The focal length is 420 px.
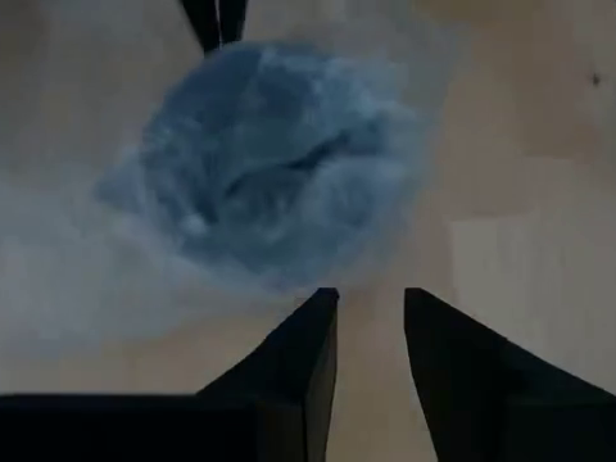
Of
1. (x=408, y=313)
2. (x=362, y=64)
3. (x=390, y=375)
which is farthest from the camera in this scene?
(x=362, y=64)

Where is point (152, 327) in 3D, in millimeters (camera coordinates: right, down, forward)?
(-84, 53, 229)

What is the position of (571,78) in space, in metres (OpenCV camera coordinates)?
(0.162, -0.093, 0.245)

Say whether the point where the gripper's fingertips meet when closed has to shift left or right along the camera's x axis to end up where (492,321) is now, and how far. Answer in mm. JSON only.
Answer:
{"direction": "right", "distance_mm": 80}

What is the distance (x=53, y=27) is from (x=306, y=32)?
17.8 centimetres

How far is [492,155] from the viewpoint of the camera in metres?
0.24

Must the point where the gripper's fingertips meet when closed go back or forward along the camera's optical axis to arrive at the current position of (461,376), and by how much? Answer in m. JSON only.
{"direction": "back", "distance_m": 0.039}

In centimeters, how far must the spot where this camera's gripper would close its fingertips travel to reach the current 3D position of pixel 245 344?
12.9

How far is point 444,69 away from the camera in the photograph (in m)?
0.26

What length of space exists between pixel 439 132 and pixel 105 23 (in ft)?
0.78

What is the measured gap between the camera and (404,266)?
224 mm

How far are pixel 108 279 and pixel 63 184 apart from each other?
0.229ft

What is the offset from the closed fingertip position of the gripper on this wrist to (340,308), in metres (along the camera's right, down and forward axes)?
(0.002, 0.021, 0.113)

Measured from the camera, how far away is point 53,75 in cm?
28.6

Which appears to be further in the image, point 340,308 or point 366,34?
point 366,34

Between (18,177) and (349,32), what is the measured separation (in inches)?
8.98

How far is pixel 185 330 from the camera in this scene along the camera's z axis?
0.23 m

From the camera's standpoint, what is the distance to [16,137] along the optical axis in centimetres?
27.5

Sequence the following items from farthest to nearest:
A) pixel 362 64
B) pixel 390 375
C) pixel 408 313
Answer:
pixel 362 64
pixel 390 375
pixel 408 313

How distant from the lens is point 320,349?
7.0 cm

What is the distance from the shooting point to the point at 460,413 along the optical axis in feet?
0.23

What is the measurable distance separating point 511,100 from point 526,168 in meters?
0.04

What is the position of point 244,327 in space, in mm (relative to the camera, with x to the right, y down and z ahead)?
(-34, 52, 224)

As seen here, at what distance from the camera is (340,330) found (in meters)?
0.22

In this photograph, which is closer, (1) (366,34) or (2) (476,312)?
(2) (476,312)

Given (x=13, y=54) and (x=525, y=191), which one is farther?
(x=13, y=54)

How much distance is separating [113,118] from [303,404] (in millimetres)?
267
